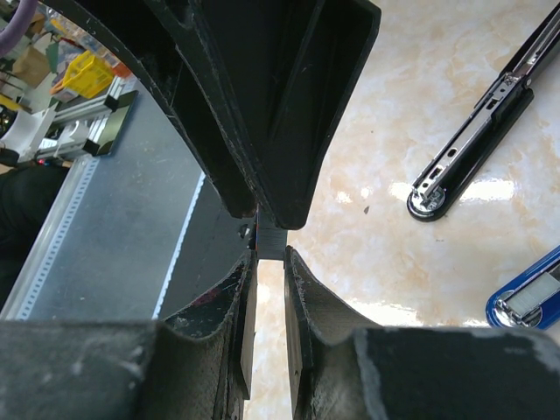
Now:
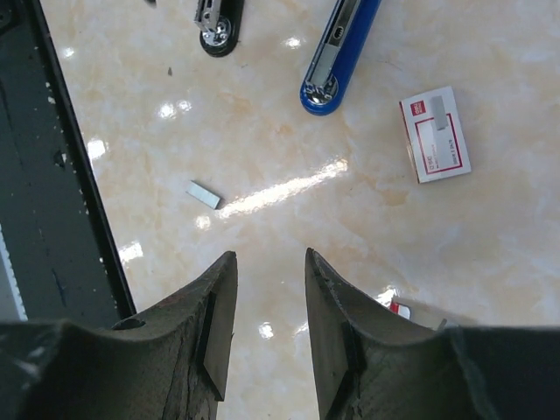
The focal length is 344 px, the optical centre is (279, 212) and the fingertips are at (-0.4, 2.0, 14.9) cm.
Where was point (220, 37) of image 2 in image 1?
[429, 204]
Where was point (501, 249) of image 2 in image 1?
out of view
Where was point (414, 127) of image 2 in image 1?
out of view
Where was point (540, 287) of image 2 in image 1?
out of view
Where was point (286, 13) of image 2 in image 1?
[511, 213]
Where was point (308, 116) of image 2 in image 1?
[484, 325]
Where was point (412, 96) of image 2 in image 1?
out of view
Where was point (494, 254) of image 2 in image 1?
out of view
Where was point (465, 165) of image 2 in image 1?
out of view
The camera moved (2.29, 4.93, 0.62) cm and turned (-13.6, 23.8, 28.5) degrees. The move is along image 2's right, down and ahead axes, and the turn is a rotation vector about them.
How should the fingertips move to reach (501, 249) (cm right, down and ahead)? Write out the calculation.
Match in image 1: out of view, so can't triangulate
Depth ~ 26.7 cm
Right of the camera ~ 17.5 cm
Down from the camera ~ 2.9 cm
From the fingertips = (right, down, depth) - fingertips = (17.5, 2.9, 26.7) - (-0.4, 2.0, 14.9) = (17.9, 0.9, 11.8) cm
Would the fingertips close on that exact spot? no
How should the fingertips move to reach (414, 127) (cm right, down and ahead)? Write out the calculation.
Match in image 1: out of view, so can't triangulate
Depth ~ 27.0 cm
Right of the camera = (x - centre x) * depth / focal length = (414 - 279) * 27.0 / 344 = 10.6 cm
Down from the camera = (y - centre y) * depth / focal length = (127 - 212) * 27.0 / 344 = -6.7 cm
From the fingertips = (right, down, depth) - fingertips = (10.6, -6.7, 27.0) - (-0.4, 2.0, 14.9) = (11.0, -8.7, 12.1) cm
Would the fingertips close on that exact spot? no
